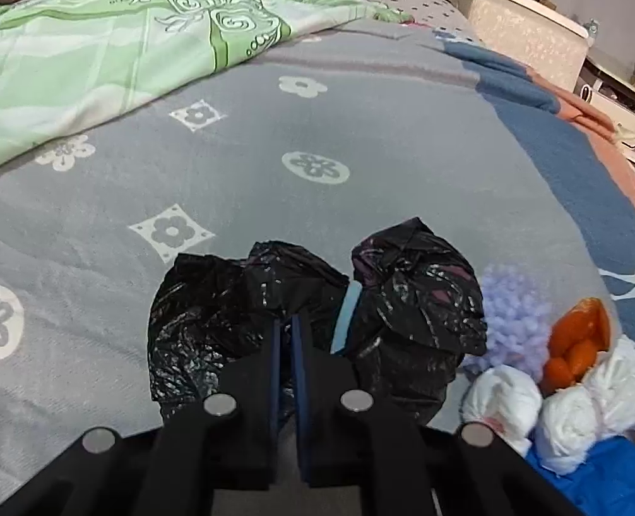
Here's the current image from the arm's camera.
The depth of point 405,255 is 14 cm.
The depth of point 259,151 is 27 cm.
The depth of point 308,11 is 46 cm.
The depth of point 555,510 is 5 cm.
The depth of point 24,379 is 14 cm.
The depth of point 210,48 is 35 cm.
